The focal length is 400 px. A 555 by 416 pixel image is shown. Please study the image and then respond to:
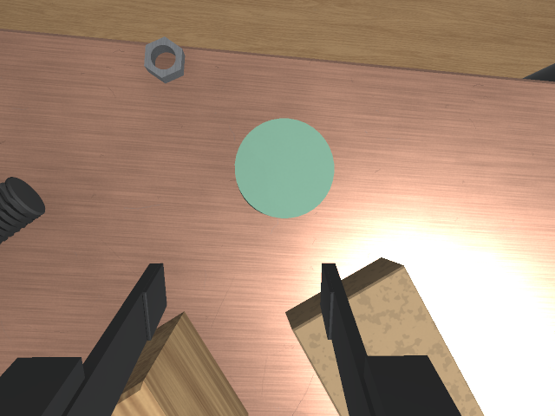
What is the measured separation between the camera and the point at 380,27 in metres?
1.030

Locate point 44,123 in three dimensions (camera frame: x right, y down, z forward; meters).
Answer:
(-0.106, -0.038, 0.182)

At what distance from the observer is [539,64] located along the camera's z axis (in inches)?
41.93

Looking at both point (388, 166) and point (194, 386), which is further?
point (388, 166)

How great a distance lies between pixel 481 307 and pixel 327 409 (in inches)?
3.58

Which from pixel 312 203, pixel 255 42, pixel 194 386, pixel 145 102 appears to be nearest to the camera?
pixel 194 386

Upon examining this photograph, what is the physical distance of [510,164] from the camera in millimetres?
200

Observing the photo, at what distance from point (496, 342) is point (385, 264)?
76 millimetres

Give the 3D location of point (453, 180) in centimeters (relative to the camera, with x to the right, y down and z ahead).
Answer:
(8.7, -1.3, 19.7)

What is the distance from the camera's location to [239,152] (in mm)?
163

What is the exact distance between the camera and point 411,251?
0.196m

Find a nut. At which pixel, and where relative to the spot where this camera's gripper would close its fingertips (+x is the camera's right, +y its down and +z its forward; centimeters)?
[161,48], offset (-4.0, -10.0, 3.7)

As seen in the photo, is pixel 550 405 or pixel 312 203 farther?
pixel 550 405

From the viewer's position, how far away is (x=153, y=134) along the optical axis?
0.609ft

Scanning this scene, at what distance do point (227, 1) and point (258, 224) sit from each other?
38.20 inches

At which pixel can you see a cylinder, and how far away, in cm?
(284, 168), 16.4 cm

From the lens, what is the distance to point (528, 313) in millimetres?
200

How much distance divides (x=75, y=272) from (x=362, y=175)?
0.463 feet

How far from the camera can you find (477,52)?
1051 millimetres

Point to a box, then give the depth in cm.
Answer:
(381, 331), 16.4 cm
